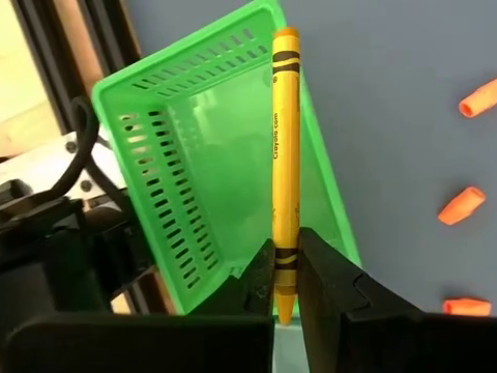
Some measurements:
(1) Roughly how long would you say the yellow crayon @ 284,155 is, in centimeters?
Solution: 8.3 centimeters.
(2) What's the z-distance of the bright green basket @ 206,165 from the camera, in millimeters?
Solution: 237 millimeters.
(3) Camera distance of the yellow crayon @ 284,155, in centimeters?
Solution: 9.3 centimeters.
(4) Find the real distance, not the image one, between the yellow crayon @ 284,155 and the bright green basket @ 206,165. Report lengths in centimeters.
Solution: 14.9 centimeters.
